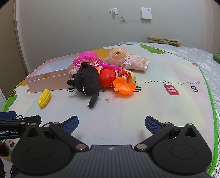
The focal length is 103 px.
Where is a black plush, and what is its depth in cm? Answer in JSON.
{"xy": [87, 81], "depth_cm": 23.9}
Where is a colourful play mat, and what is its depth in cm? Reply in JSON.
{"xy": [158, 107], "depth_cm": 21.2}
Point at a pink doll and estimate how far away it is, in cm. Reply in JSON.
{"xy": [128, 59], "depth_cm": 35.9}
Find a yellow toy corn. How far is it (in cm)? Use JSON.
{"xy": [44, 98], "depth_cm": 24.3}
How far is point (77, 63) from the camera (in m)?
0.260
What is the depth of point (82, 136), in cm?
17.2
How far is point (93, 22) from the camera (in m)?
1.027
